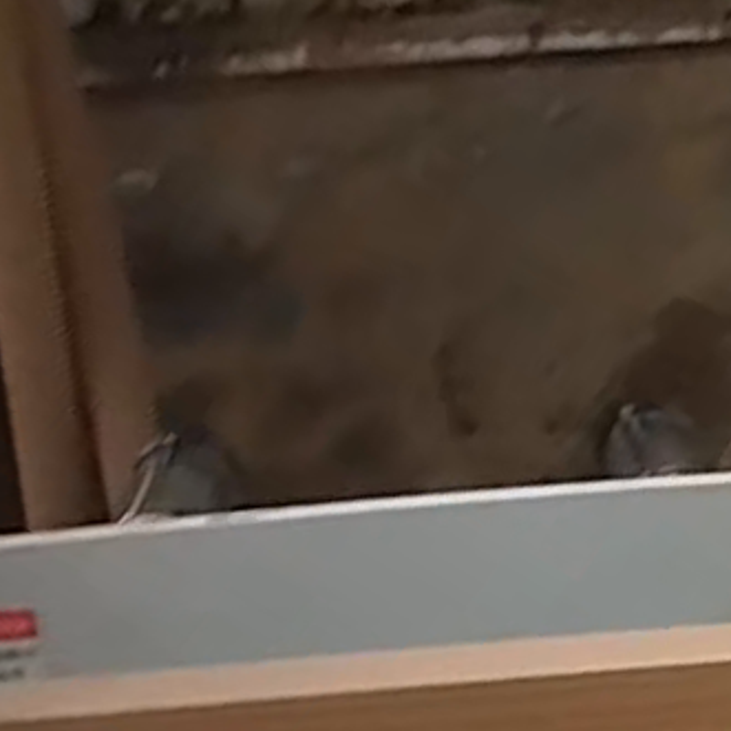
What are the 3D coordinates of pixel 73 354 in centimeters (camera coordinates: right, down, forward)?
(-44.4, -1.2, 214.2)

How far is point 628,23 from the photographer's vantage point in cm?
218.2

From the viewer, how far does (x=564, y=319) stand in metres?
2.272

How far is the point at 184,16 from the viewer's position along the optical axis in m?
2.112

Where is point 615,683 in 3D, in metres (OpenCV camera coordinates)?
(0.130, 0.166, 0.681)

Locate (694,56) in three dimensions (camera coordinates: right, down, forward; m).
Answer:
(0.527, -0.492, 2.162)

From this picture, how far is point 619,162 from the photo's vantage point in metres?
2.225

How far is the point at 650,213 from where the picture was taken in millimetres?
2237

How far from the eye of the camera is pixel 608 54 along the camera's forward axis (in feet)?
7.026

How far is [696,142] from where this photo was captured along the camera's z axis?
2.213 m

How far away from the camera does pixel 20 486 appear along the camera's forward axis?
210.3 cm

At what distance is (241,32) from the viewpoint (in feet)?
7.072

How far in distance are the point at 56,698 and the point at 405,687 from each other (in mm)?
194
